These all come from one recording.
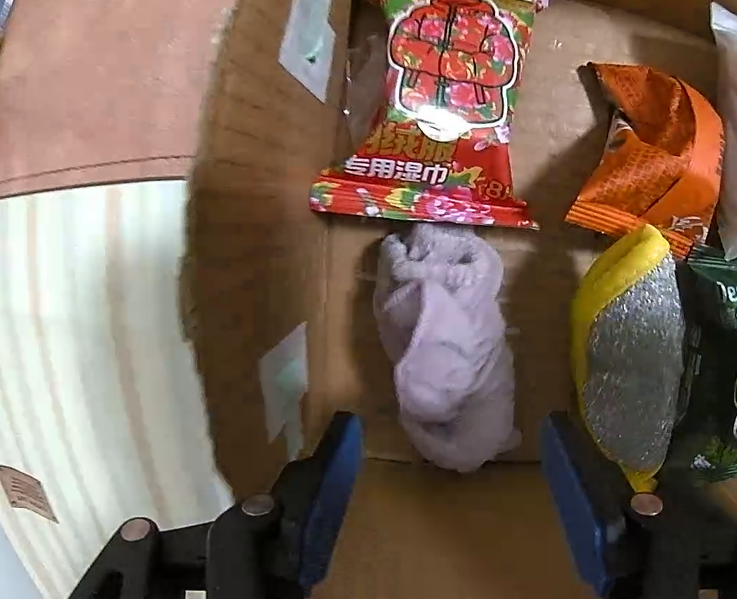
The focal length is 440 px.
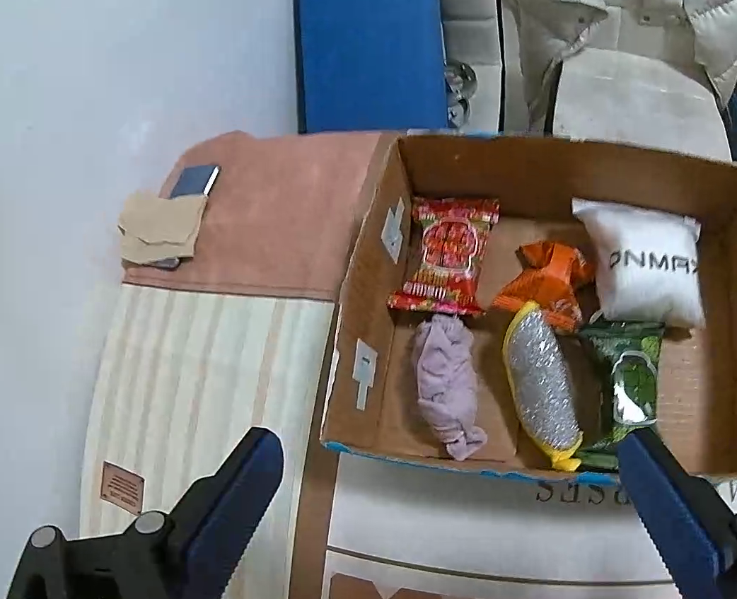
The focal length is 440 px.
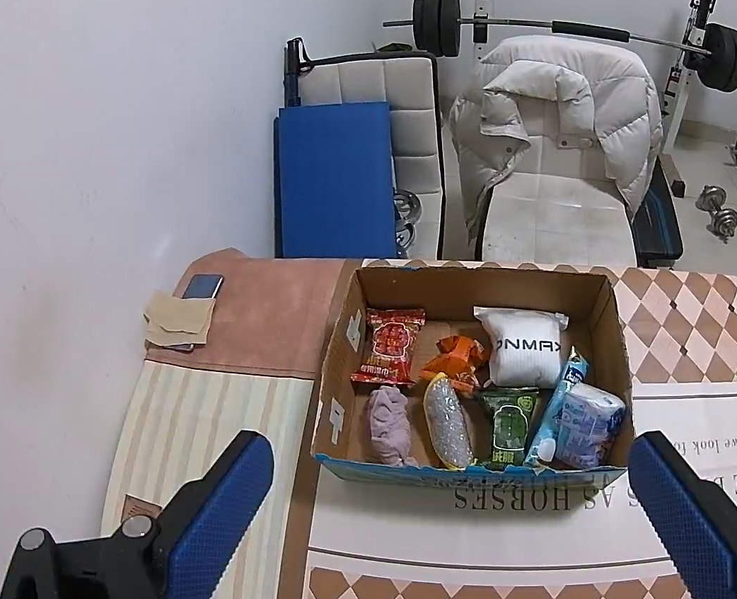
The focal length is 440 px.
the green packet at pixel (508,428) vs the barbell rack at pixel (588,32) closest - the green packet
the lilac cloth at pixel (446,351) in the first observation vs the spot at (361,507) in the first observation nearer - the lilac cloth at pixel (446,351) in the first observation
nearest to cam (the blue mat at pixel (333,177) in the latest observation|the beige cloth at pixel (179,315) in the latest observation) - the beige cloth
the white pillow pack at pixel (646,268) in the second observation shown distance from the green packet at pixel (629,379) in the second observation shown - 8.9 centimetres
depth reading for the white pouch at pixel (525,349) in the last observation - 49.2 centimetres
